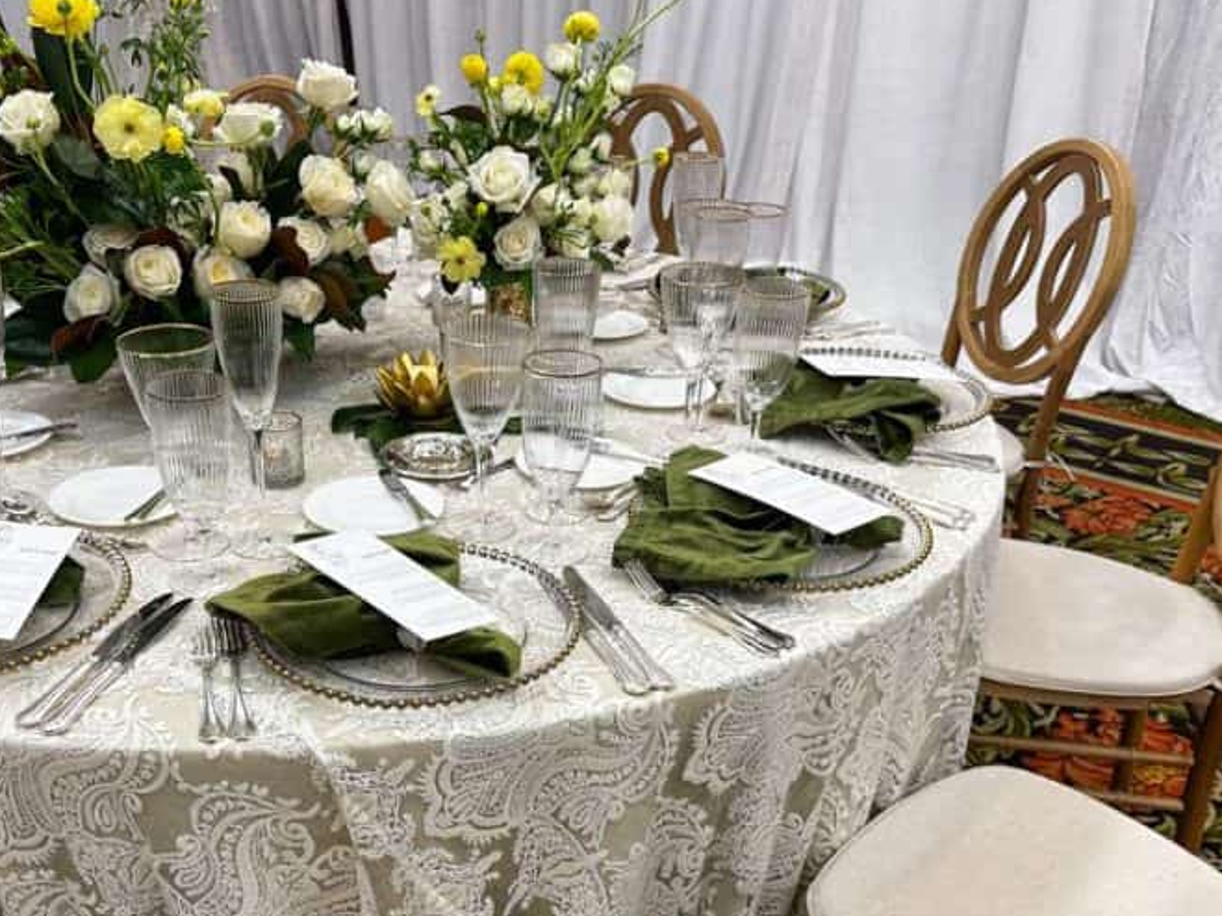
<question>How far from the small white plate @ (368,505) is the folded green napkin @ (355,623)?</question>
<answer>1.0 ft</answer>
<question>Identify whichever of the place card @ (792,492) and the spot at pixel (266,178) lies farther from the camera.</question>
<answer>The spot at pixel (266,178)</answer>
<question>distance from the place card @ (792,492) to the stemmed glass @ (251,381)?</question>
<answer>1.8 ft</answer>
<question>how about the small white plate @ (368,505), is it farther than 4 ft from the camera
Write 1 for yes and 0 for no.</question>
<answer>1</answer>
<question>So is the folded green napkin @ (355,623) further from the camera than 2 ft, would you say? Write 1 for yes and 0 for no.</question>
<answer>1</answer>
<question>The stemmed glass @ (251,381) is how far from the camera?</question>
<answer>5.5 ft</answer>
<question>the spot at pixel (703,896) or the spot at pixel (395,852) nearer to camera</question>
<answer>The spot at pixel (395,852)</answer>
